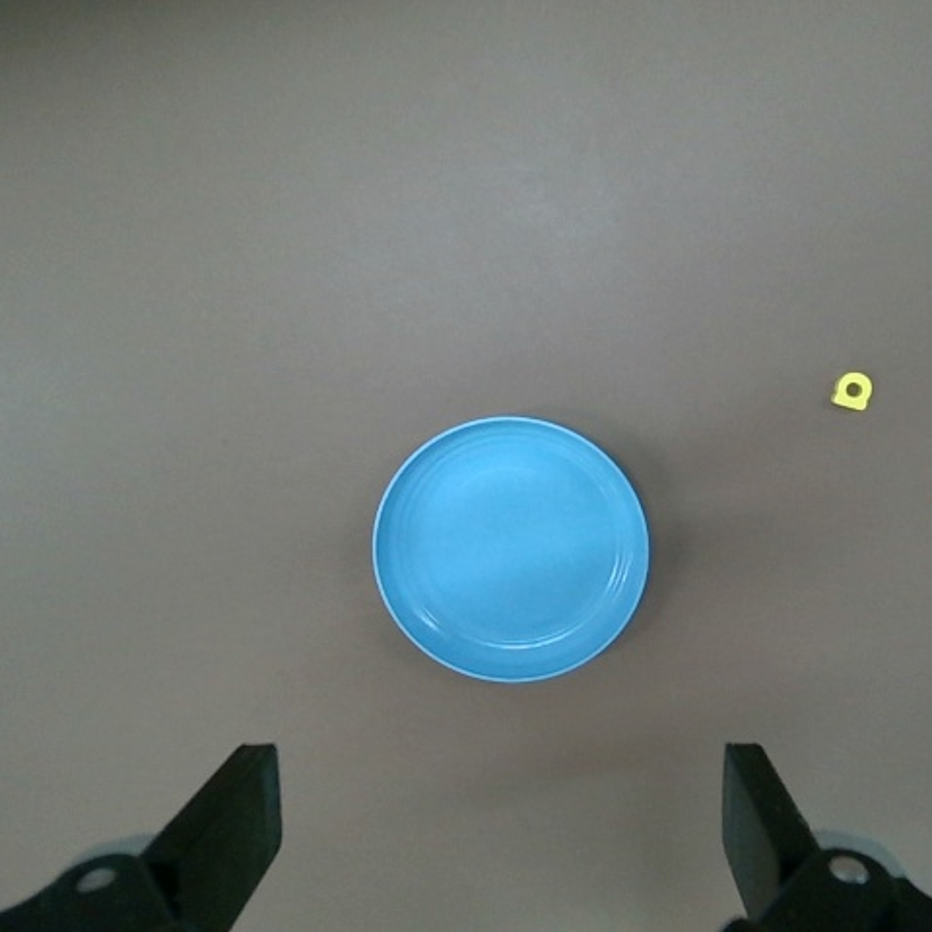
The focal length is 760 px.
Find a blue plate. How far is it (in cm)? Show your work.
Location: (509, 532)
Opposite edges: (373, 549), (647, 549)
Size in the image = 647 - 373 = 274 px
True size ≈ 19.7 cm
Distance = focal length · true size / size in the image = 760 · 19.7 / 274 = 54.6 cm
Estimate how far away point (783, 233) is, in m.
0.517
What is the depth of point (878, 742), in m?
0.589
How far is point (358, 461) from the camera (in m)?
0.553
